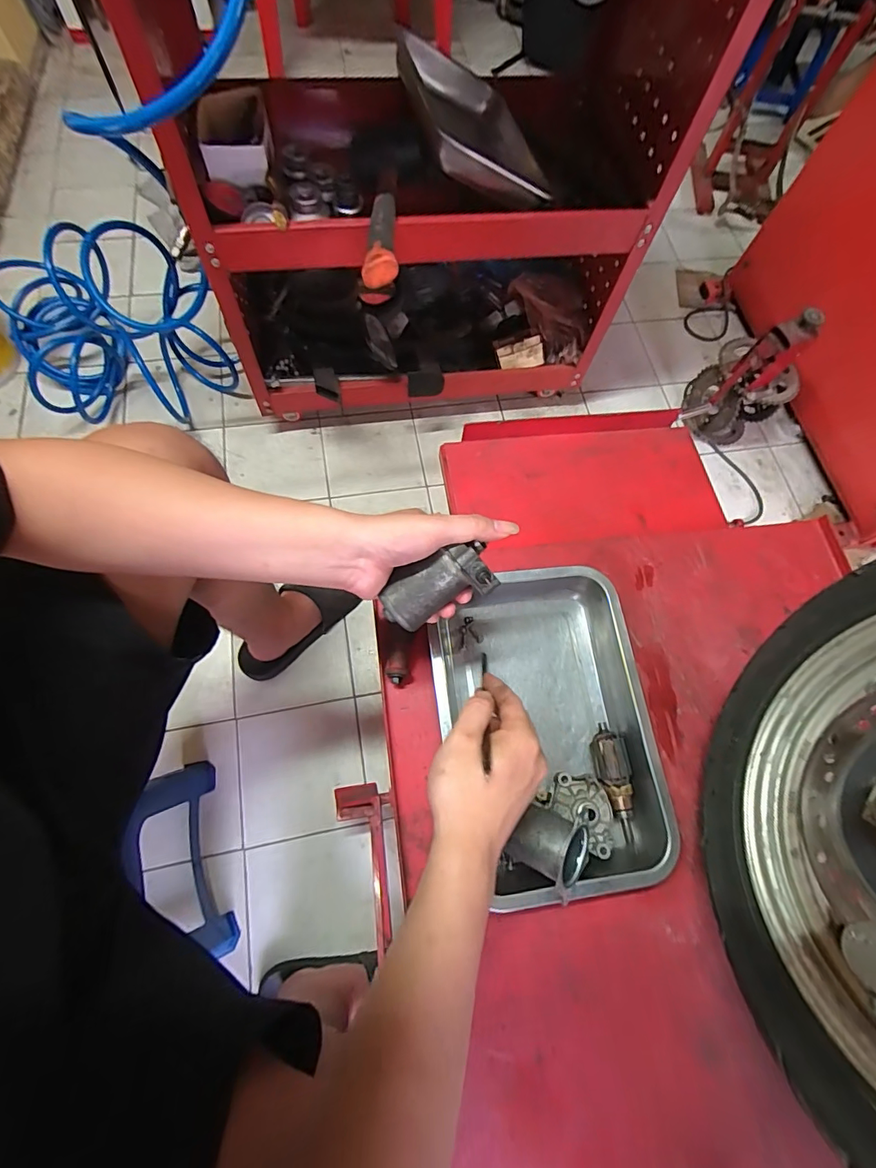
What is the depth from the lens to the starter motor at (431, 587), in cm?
38.9
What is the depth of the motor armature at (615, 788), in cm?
48.0
